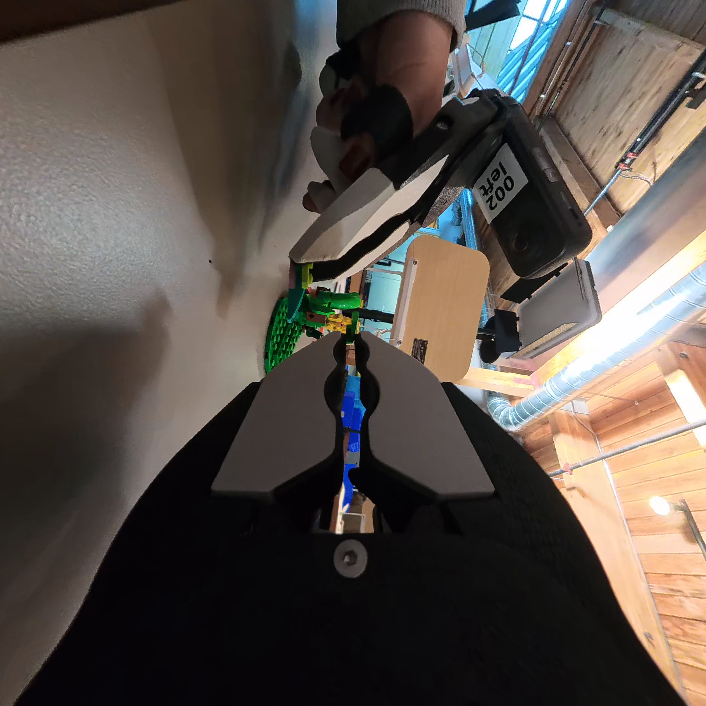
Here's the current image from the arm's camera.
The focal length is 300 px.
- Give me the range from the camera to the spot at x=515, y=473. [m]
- About 0.068 meters.
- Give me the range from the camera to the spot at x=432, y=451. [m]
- About 0.073 meters.
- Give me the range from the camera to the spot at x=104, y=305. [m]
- About 0.068 meters.
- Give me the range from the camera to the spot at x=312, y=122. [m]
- About 0.214 meters.
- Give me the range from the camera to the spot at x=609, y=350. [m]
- About 2.167 meters.
